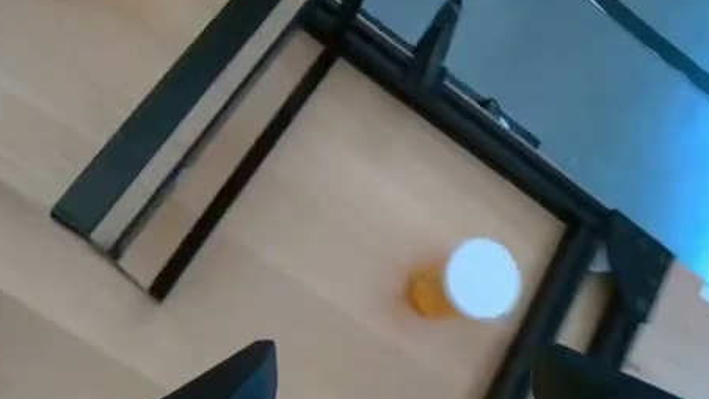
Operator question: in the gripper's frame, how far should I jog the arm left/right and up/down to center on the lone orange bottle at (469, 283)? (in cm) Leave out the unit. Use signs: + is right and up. (5.3, -4.7)
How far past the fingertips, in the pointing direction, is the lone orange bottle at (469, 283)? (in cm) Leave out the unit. 16.3
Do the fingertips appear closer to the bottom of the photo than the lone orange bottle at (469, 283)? yes
